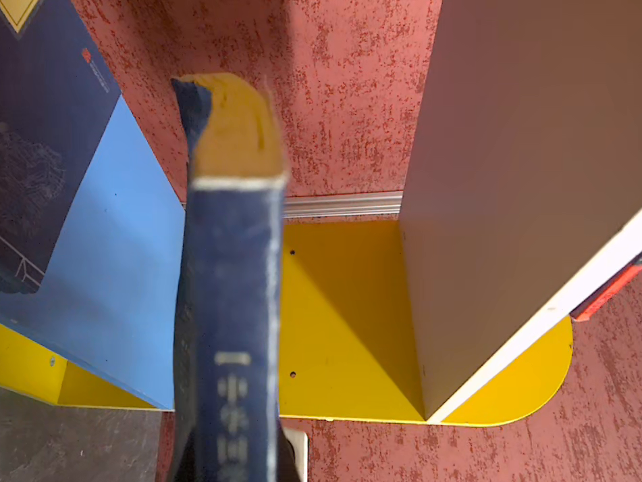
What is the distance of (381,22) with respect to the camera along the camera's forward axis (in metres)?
0.572

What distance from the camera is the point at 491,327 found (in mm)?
267

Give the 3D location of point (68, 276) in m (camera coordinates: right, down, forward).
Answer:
(-0.166, 0.023, 0.279)

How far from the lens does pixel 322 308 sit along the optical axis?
1.697ft

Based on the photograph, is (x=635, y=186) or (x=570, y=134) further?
(x=570, y=134)

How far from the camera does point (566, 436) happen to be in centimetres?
88.9

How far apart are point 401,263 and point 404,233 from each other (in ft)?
0.120

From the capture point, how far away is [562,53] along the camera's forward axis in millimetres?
169

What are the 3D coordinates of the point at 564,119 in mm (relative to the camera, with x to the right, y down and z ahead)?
(81, -40, 173)

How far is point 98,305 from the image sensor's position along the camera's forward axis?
320mm

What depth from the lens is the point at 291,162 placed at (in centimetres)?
87.2

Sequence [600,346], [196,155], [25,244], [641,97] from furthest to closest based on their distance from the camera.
1. [600,346]
2. [25,244]
3. [641,97]
4. [196,155]

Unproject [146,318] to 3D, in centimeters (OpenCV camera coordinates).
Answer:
(-16.3, 6.7, 41.2)

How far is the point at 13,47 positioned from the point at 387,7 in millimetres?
466

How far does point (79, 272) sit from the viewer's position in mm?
294

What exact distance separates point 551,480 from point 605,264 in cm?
82.5

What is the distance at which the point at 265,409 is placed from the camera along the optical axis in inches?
2.26

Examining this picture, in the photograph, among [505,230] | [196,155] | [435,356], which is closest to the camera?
[196,155]

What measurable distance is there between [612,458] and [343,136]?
646 millimetres

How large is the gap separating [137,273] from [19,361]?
15.6 cm

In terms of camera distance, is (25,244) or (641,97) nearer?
(641,97)

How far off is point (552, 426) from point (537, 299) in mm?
789

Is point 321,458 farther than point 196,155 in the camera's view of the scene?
Yes
